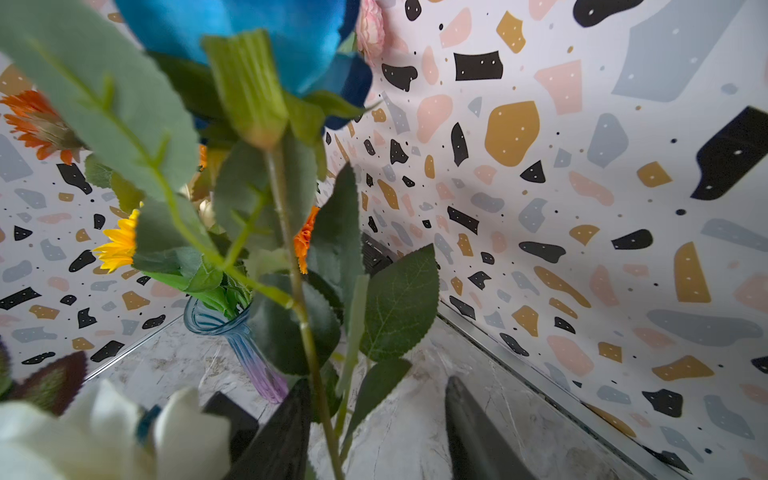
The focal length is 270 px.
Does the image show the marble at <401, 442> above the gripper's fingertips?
No

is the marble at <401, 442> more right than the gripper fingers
Yes

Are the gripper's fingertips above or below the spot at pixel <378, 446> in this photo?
Above

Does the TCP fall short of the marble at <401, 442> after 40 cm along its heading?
No

